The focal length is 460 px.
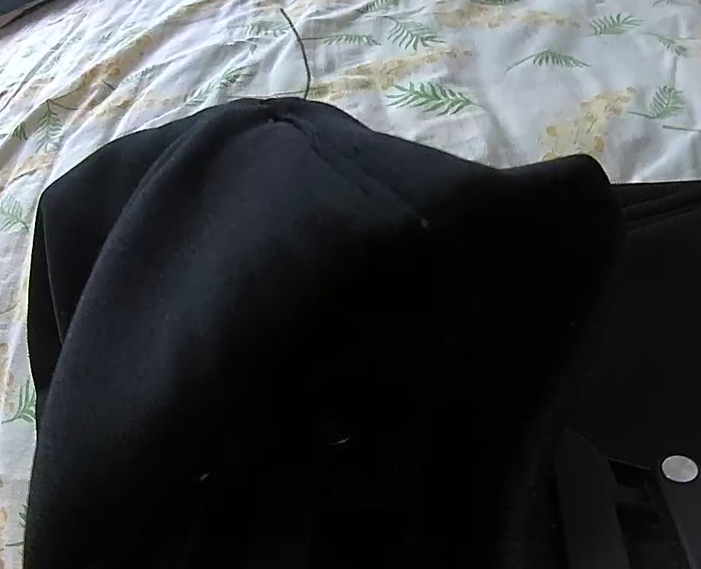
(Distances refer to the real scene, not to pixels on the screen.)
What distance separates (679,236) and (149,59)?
0.399 metres

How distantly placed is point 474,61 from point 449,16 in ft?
0.225

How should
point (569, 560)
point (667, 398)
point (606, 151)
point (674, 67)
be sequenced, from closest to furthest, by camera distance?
1. point (569, 560)
2. point (667, 398)
3. point (606, 151)
4. point (674, 67)

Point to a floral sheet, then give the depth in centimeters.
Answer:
(437,31), 28.8 centimeters

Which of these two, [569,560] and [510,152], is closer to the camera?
[569,560]

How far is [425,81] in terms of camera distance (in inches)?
10.10

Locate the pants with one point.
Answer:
(320, 306)

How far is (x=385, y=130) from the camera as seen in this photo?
0.771ft

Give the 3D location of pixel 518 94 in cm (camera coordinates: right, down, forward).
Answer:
(9.6, -11.2, 23.9)

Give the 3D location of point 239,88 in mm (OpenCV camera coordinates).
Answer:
(-77, -125, 278)

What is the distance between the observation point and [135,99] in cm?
30.2

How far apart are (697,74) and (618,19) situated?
89 millimetres

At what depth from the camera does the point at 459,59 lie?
267mm

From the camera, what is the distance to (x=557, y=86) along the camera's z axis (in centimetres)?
23.8

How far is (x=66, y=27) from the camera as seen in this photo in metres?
0.432

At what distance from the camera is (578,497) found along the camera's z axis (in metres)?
0.063

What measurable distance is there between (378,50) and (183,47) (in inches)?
6.92

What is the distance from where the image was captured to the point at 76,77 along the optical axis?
12.81 inches

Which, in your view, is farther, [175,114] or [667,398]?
[175,114]
